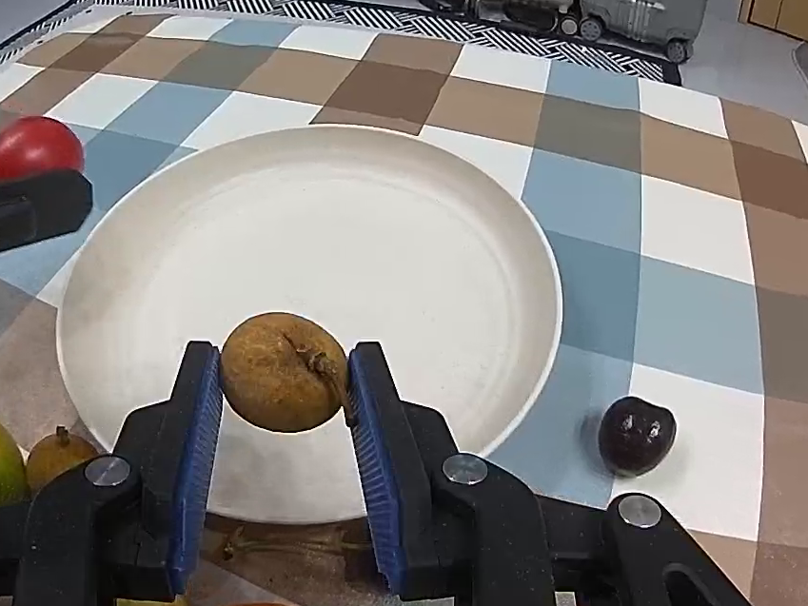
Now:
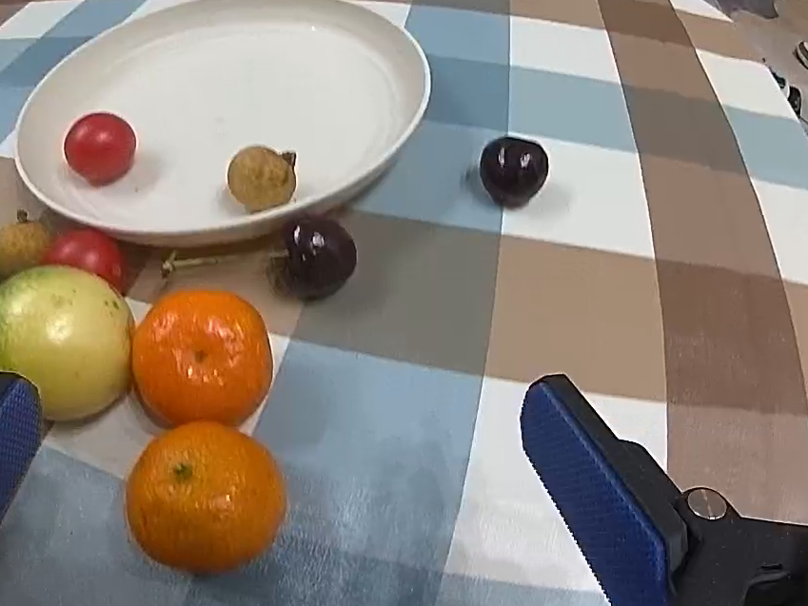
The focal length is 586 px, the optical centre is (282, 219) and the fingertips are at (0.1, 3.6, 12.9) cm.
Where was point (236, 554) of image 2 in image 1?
out of view
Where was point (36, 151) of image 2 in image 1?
[82, 331]
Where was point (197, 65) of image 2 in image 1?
[281, 217]
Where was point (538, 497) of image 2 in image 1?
out of view
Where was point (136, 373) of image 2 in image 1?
out of view
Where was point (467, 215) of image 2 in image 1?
[578, 486]
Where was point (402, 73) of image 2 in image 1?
[525, 278]
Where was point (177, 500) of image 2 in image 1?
out of view
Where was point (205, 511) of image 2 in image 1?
out of view
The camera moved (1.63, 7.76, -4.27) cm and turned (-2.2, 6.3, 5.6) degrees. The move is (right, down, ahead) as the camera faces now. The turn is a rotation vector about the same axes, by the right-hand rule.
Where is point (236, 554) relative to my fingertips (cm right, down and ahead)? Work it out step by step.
Same point in image 1: out of view, so can't triangulate
Depth ≈ 12.7 cm
Right of the camera ≈ -1.1 cm
Down from the camera ≈ 8.2 cm
Offset = (right, down, depth) − fingertips = (-1.1, 8.2, 12.7) − (0.1, 3.6, 12.9) = (-1.2, 4.6, -0.2) cm
Would the fingertips close on that exact spot? no
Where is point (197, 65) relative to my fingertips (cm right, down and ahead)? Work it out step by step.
Same point in image 1: (281, 217)
Lens distortion: small
Corrected for the turn = (281, 217) rotated by (2.2, -6.3, -5.6) degrees = (215, 198)
Parallax in y = 198 − 65 = 133 px
Pixels from centre = 198 − 219 = -21 px
Depth = (focal length × move down − pixels from centre × move ahead) ÷ parallax = (586 × 7.76 − (-21) × (-4.27)) ÷ 133 = (4547.36 − 89.67) ÷ 133 = 4457.69 ÷ 133 = 33.5 cm
Right of the camera ≈ -5.0 cm
Down from the camera ≈ -9.1 cm
Offset = (right, down, depth) − fingertips = (-5.0, -9.1, 33.5) − (0.1, 3.6, 12.9) = (-5.1, -12.7, 20.6) cm
Would the fingertips close on that exact spot? no
